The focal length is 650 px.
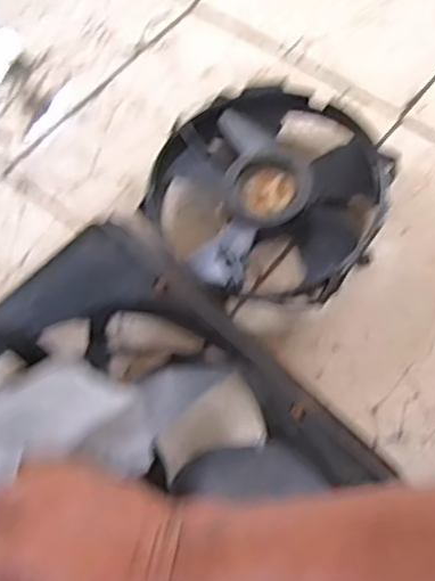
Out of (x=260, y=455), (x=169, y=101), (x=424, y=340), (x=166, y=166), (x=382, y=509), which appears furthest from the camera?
(x=169, y=101)

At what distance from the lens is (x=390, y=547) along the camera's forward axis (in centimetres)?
30.7

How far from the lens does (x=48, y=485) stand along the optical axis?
35.8 centimetres

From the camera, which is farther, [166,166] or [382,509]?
[166,166]

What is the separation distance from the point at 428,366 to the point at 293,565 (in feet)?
1.528

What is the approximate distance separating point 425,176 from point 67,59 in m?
0.568

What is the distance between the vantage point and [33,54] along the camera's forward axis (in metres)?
1.012

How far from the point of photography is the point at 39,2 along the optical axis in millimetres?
1029

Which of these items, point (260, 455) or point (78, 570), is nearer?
point (78, 570)

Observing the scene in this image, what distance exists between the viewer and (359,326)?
30.35 inches

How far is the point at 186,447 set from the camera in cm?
75.1

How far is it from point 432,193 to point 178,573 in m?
0.627

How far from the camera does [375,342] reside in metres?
0.762

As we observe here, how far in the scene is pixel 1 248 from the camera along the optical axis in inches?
34.75

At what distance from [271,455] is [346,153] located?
1.235 ft

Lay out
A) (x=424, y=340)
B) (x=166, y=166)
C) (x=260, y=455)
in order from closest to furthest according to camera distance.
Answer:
(x=260, y=455) < (x=424, y=340) < (x=166, y=166)

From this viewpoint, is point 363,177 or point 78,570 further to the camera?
point 363,177

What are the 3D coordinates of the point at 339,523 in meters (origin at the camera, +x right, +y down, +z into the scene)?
(0.058, 0.109, 0.319)

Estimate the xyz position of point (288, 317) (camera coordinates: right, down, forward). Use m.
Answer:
(0.085, 0.031, 0.774)

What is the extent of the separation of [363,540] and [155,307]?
484mm

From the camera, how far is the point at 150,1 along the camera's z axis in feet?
3.339

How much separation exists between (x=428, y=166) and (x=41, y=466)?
0.660 m

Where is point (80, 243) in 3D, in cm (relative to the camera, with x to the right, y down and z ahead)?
(-15.7, -5.6, 77.3)
